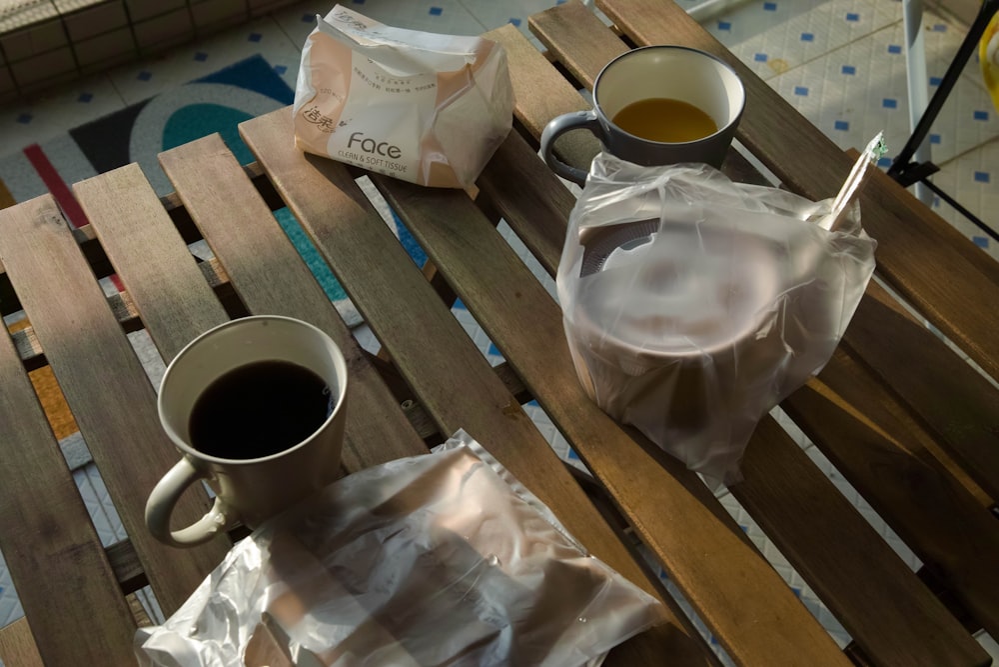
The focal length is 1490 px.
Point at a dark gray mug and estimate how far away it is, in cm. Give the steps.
Location: (653, 84)
Endpoints: (541, 138), (741, 84)
Apparent span = √((741 - 541)² + (138 - 84)²) = 207 px
Actual span ≈ 12.9 cm
Distance from the camera = focal length × actual span / apparent span = 1490 × 12.9 / 207 = 92.9 cm
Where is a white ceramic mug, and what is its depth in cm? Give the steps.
Location: (246, 475)
Endpoints: (190, 545), (298, 321)
Apparent span = √((298 - 190)² + (545 - 321)²) = 249 px
Actual span ≈ 12.7 cm
Distance from the camera = focal length × actual span / apparent span = 1490 × 12.7 / 249 = 76.0 cm
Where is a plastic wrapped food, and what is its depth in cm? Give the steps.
Location: (706, 301)
Endpoints: (574, 361), (859, 226)
Apparent span = √((859 - 574)² + (361 - 226)²) = 315 px
Actual span ≈ 17.3 cm
Distance from the camera = focal length × actual span / apparent span = 1490 × 17.3 / 315 = 81.8 cm
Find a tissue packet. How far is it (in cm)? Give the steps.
Location: (401, 99)
Endpoints: (299, 77), (510, 125)
Apparent span = √((510 - 299)² + (125 - 77)²) = 216 px
Actual span ≈ 13.9 cm
Distance from the camera = focal length × actual span / apparent span = 1490 × 13.9 / 216 = 95.9 cm
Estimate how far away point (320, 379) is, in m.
0.770
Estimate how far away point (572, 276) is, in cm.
82.9
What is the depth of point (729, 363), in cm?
79.7
